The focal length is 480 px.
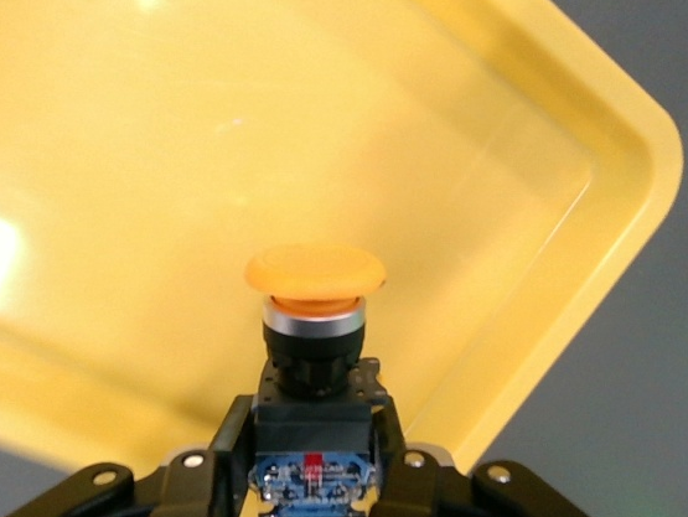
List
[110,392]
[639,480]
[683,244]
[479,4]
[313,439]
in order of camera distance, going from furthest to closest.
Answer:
[639,480] > [683,244] > [110,392] > [479,4] > [313,439]

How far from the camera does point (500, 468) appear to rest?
10.9cm

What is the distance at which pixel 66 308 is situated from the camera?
208mm

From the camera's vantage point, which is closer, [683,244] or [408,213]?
[408,213]

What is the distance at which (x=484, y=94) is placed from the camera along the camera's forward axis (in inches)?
8.49

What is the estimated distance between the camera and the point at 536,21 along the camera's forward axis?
0.19 meters

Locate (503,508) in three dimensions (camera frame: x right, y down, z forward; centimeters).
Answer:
(3.3, 5.1, 9.8)

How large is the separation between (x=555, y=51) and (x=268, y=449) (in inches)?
7.13

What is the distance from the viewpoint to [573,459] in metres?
0.29

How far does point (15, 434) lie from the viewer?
0.19 m

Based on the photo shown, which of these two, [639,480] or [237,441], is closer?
[237,441]

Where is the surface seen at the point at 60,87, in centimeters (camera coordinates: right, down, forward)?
(-11.1, -6.7, 18.3)

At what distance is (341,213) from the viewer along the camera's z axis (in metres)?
0.22

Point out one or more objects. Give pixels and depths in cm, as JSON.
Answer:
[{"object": "yellow-capped button", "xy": [314, 275], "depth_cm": 13.2}]

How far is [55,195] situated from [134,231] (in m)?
0.03

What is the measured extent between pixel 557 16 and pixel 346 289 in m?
0.14

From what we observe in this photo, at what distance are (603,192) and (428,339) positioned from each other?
108mm

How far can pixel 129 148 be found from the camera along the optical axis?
0.19m
